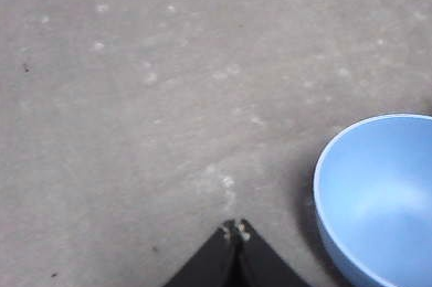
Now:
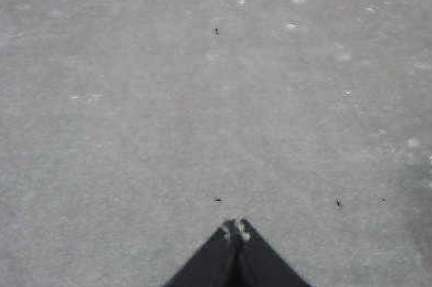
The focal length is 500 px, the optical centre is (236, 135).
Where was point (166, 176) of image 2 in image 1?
[4, 262]
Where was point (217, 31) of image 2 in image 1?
[26, 67]
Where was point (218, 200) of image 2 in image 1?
[53, 273]
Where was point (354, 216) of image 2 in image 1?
[167, 259]
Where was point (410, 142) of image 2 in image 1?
[209, 168]
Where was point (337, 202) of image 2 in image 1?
[153, 248]
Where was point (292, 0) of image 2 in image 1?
[96, 8]
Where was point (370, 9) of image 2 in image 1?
[171, 8]
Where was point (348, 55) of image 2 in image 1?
[155, 75]
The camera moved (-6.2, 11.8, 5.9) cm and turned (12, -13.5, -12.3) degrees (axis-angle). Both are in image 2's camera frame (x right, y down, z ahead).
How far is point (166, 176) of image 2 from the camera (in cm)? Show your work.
Same point in image 1: (4, 262)
Lens distortion: small
With the camera's turn undone = (4, 262) rotated by (-12, 13.5, 12.3) degrees = (93, 324)
Parallax in y = 324 - 176 = 148 px
Pixels from centre = 324 - 135 = 189 px
Depth = (focal length * move down - pixels from centre * move ahead) / parallax = (500 * 11.8 - 189 * 5.9) / 148 = (5900 - 1115.1) / 148 = 4784.9 / 148 = 32.3 cm
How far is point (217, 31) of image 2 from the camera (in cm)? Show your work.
Same point in image 1: (26, 67)
Lens distortion: small
With the camera's turn undone = (26, 67) rotated by (-12, 13.5, 12.3) degrees = (162, 145)
Parallax in y = 145 - 31 = 114 px
Pixels from centre = 145 - 135 = 10 px
Depth = (focal length * move down - pixels from centre * move ahead) / parallax = (500 * 11.8 - 10 * 5.9) / 114 = (5900 - 59) / 114 = 5841 / 114 = 51.2 cm
